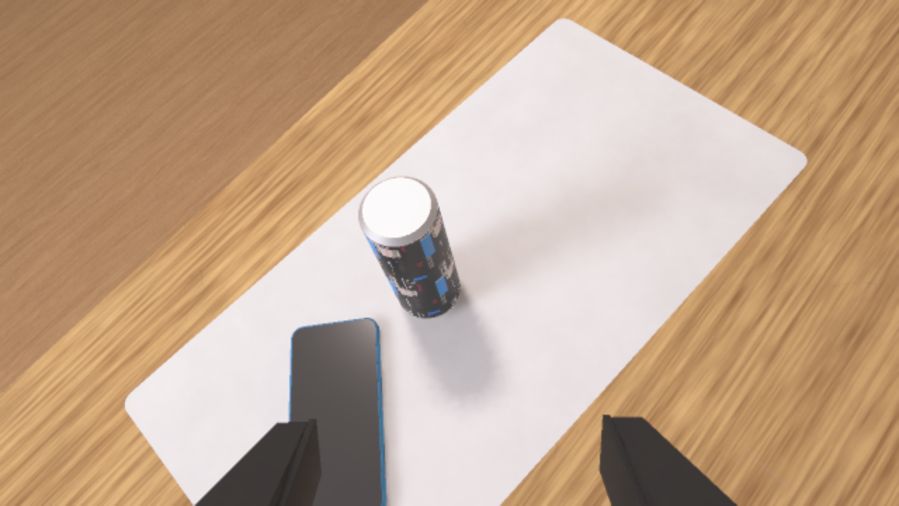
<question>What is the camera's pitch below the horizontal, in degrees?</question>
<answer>62</answer>
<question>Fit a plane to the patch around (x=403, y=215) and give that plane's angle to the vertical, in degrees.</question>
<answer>90</answer>
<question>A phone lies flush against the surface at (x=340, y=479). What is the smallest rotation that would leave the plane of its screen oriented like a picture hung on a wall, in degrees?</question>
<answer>90</answer>
